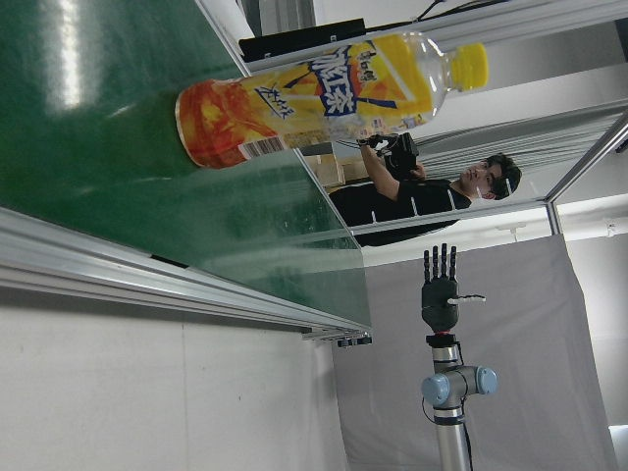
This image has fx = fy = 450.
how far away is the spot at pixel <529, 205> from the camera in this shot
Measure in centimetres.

Approximately 177.3 cm.

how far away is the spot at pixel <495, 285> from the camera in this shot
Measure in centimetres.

Approximately 172.5 cm.

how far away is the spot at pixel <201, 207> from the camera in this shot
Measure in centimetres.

Approximately 35.5 cm.

